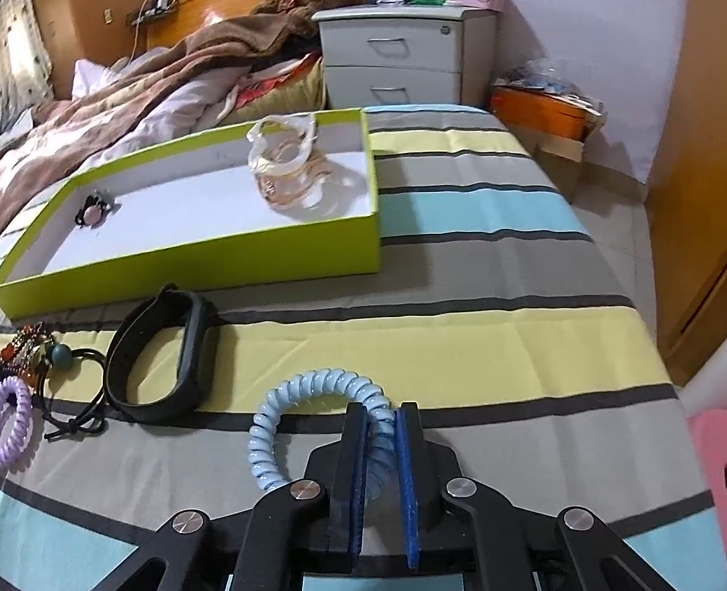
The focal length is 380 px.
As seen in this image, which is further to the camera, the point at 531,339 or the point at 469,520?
the point at 531,339

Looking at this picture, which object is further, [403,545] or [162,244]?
[162,244]

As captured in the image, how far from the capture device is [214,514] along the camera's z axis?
4.32 inches

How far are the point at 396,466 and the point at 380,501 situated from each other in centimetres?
1.4

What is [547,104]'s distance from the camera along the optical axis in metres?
0.92

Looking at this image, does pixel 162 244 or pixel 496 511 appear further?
pixel 162 244

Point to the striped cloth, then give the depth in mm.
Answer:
[504, 350], 147 mm

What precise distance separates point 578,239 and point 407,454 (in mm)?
171

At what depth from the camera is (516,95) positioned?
37.30 inches

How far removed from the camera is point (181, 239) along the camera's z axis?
0.722 feet

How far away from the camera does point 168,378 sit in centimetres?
15.1

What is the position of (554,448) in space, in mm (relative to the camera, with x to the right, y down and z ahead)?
(68, 54, 115)

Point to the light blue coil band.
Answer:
(282, 400)

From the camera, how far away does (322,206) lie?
0.23 m

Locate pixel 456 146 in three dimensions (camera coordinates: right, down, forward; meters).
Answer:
(0.073, -0.119, 0.280)

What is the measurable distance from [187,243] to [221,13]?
1882 millimetres

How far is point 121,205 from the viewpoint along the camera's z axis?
10.61 inches

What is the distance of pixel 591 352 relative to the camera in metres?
0.14
